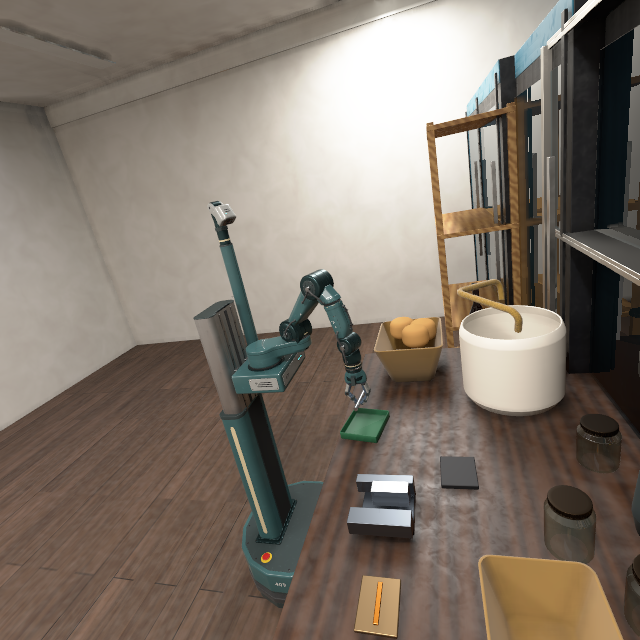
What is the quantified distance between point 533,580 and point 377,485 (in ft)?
1.331

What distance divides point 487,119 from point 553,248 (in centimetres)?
102.6

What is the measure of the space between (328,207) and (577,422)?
11.449 feet

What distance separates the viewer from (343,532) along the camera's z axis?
1027mm

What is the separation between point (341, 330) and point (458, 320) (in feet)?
4.540

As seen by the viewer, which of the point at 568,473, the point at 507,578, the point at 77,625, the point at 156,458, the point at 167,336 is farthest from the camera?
the point at 167,336

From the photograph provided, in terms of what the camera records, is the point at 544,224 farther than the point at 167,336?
No

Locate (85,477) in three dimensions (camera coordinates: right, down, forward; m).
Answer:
(-1.736, 1.166, 2.862)

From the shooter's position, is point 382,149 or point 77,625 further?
point 382,149

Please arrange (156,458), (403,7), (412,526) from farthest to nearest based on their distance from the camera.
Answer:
1. (403,7)
2. (156,458)
3. (412,526)

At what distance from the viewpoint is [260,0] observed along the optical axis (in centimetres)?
322.0

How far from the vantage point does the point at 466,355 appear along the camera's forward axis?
4.500ft

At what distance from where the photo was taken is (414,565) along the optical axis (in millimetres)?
904

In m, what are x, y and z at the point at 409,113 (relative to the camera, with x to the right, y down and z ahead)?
(0.866, -1.998, 3.742)

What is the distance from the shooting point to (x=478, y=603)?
2.628ft

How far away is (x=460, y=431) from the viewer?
1309 millimetres

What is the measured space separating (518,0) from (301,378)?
3742 millimetres

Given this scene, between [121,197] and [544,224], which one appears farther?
[121,197]

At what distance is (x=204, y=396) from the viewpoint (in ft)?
12.177

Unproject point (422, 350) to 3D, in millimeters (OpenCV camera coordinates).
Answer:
(411, 122, 1549)

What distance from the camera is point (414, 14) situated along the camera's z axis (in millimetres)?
3450

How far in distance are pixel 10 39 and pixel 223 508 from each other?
3.687 metres

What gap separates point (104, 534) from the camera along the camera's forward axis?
228.9cm
